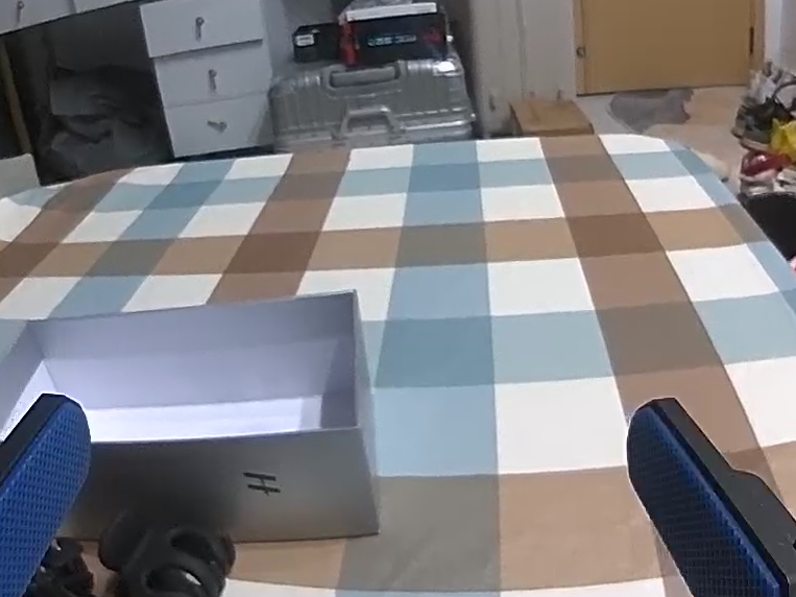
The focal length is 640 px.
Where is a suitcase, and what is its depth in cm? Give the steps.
Location: (406, 101)
Edges: (272, 111), (468, 96)
Apparent span = sqrt((468 - 272)**2 + (111 - 96)**2) = 197 px
Real span ~ 46.6 cm
Depth = focal length * real span / apparent span = 640 * 46.6 / 197 = 151.4 cm
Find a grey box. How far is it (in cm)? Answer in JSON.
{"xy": [226, 416], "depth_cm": 32.1}
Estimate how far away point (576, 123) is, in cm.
145.4
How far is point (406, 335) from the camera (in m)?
0.373
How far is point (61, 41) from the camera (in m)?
2.078
